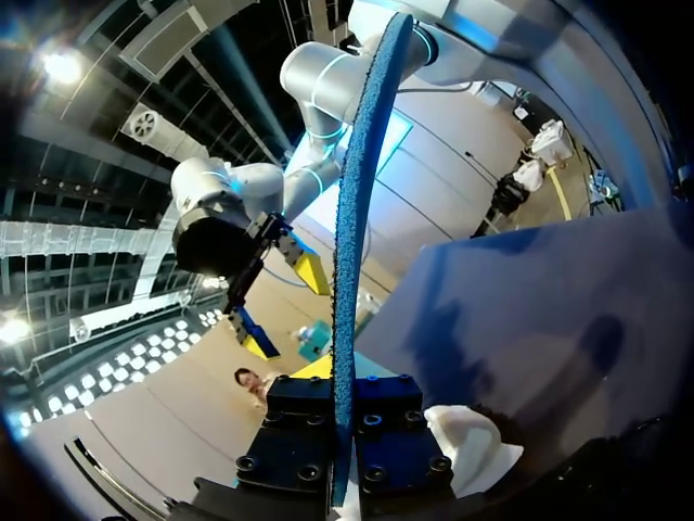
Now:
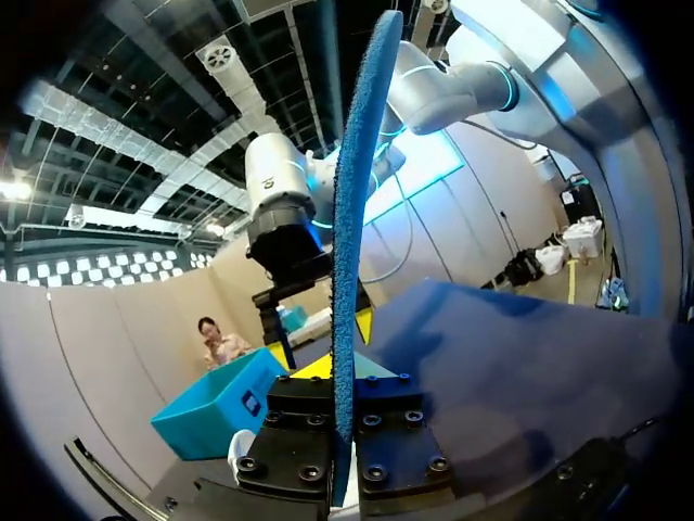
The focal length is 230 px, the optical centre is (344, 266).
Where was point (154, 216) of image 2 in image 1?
[150, 296]
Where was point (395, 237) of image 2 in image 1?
[379, 219]
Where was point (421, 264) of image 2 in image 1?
[413, 233]
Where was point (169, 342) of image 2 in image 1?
[216, 406]
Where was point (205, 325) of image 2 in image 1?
[241, 376]
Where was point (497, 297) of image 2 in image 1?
[497, 240]
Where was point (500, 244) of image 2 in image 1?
[478, 183]
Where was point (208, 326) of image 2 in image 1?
[245, 375]
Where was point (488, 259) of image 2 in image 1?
[473, 202]
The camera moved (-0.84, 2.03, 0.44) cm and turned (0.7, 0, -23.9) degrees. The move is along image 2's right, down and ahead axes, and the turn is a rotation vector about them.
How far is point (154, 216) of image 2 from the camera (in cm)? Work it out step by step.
Match in image 1: (150, 296)
Lens distortion: too large to triangulate
Depth by eye ≈ 495.2 cm
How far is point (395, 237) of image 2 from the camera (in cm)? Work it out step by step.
Match in image 1: (379, 219)
Lens distortion: small
Corrected for the turn = (379, 219) rotated by (-0.7, 0, 23.9) degrees = (394, 240)
Disparity in y = 240 − 237 = 3 px, too small to triangulate
Depth by eye ≈ 214.8 cm
